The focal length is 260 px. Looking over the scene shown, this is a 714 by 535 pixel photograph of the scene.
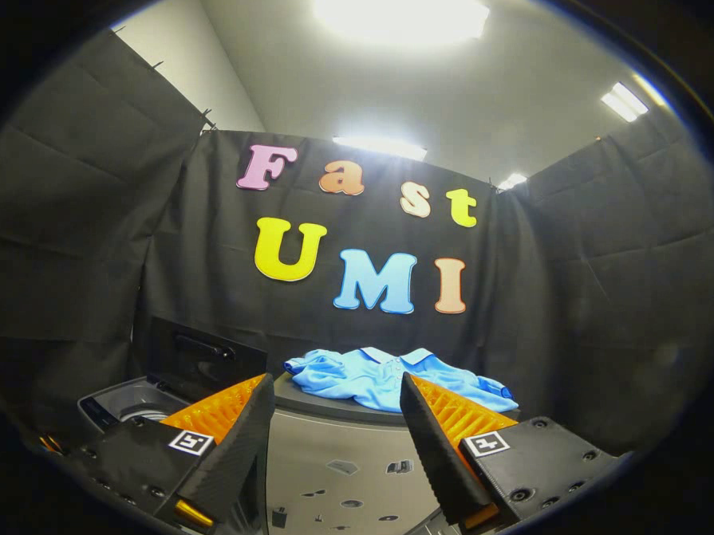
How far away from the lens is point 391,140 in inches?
108.48

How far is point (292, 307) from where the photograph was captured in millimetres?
1099

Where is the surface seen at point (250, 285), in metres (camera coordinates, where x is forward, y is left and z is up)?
(1.075, 0.467, -0.090)

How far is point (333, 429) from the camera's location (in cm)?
28.2

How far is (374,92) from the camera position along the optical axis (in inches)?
79.61

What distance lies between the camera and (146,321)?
2.648 ft

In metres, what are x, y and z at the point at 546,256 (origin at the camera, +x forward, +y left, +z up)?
(0.948, -0.853, 0.067)

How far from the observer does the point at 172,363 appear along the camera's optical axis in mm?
503

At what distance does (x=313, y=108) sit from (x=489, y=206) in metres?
2.176

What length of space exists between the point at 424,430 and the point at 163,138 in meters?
1.457

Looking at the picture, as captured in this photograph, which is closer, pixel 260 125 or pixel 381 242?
pixel 381 242

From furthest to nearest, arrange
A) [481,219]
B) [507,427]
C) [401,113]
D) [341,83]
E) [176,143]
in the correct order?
[401,113], [341,83], [481,219], [176,143], [507,427]

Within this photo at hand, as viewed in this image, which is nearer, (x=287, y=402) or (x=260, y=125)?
(x=287, y=402)

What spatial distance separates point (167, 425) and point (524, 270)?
4.322 feet

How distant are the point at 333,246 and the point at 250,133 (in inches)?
36.58

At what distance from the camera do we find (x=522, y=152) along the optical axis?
2433 mm

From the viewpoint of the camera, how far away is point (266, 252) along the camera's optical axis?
1.133m
